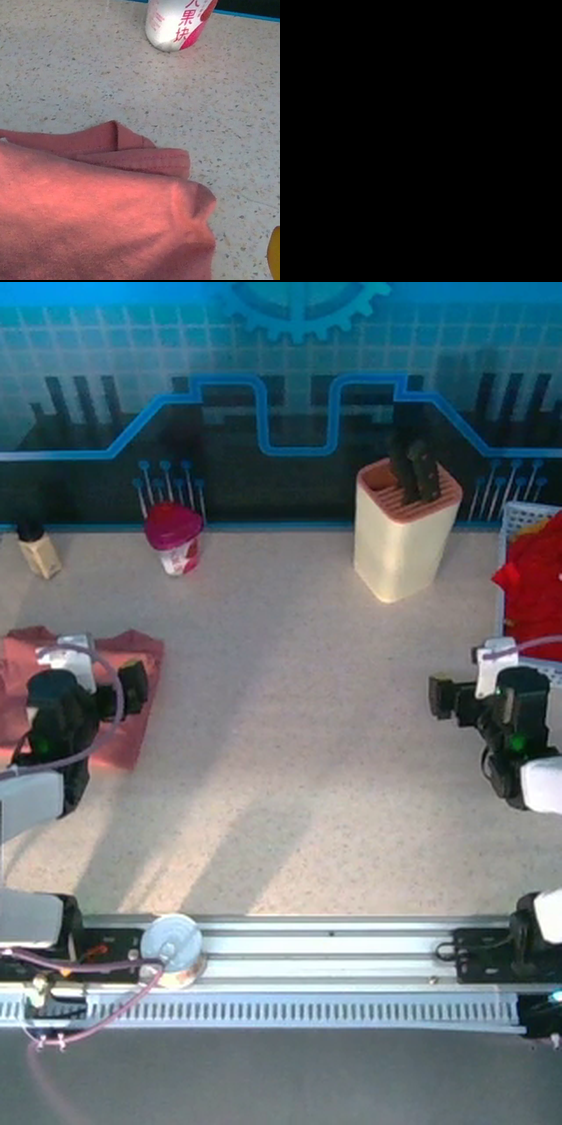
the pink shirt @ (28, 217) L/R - Left
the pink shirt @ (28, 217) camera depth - 18.4 cm
